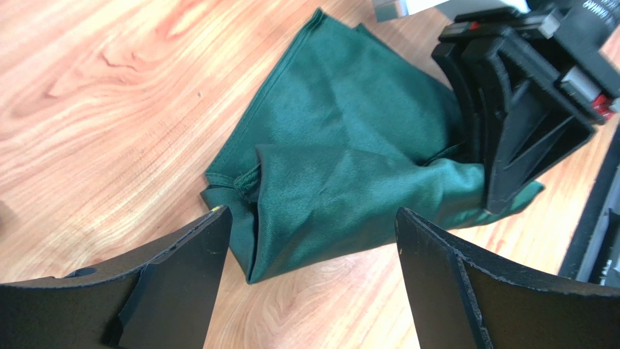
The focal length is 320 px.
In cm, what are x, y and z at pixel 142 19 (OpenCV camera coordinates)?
(-12.3, -11.3, 22.2)

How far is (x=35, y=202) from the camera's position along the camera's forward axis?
182 millimetres

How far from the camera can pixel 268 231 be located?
0.590ft

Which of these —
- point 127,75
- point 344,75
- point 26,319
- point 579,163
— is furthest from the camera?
point 579,163

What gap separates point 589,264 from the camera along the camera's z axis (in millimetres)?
280

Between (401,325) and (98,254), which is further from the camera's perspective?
(401,325)

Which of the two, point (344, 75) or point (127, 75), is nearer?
point (127, 75)

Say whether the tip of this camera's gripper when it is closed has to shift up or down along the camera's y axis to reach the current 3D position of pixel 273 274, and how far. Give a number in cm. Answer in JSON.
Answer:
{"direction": "down", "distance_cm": 4.2}

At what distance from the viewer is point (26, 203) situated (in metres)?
0.18

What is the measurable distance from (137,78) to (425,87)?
0.22 meters

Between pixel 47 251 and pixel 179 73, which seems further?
pixel 179 73

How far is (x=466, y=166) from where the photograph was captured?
0.710 feet

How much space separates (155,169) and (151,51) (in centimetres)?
8.6

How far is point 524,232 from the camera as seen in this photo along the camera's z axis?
26.5 cm

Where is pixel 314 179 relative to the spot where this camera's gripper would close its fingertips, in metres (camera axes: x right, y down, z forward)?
(0.001, -0.018, 0.038)

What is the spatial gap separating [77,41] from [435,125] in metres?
0.27

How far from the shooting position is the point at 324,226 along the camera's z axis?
189 millimetres

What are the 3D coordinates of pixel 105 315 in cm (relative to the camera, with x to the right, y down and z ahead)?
(-4.1, 2.7, 6.1)

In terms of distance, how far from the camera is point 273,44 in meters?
0.24

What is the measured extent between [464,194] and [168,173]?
0.20 m

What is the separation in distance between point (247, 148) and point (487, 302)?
17.9 centimetres

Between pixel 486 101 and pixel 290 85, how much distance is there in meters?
0.14

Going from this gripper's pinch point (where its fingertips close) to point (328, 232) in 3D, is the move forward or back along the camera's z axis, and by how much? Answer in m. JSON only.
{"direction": "forward", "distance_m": 0.041}

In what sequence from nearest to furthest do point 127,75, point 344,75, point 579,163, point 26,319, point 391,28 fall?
1. point 26,319
2. point 127,75
3. point 344,75
4. point 391,28
5. point 579,163

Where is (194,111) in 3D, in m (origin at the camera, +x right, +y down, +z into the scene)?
(-0.083, -0.046, 0.217)

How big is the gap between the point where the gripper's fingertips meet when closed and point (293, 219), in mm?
34

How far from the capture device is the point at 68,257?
0.590 feet
